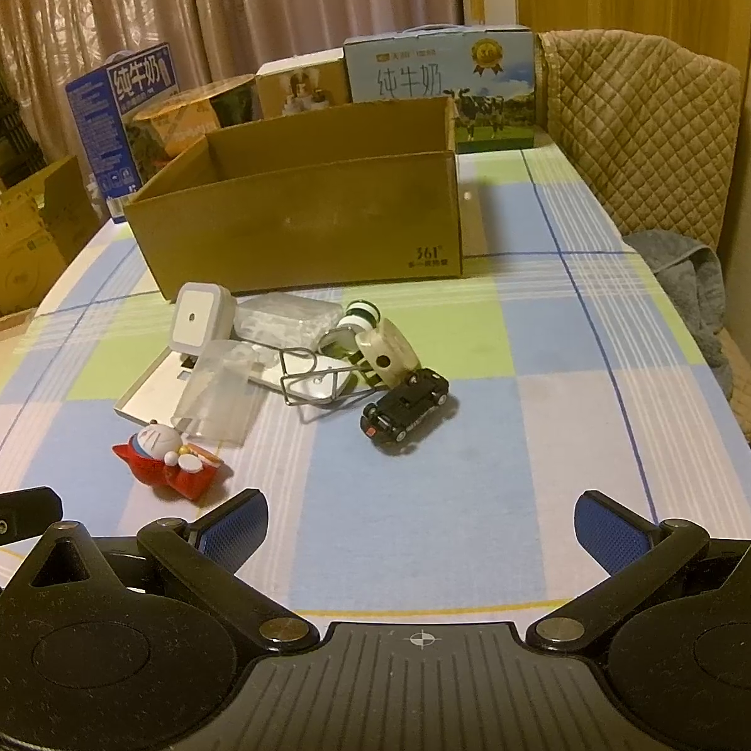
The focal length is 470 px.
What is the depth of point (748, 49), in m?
0.59
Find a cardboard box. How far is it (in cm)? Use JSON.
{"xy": [344, 194], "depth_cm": 38.0}
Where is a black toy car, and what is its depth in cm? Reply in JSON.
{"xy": [385, 421], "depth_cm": 30.9}
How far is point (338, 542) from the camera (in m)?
0.27
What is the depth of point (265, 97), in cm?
57.0
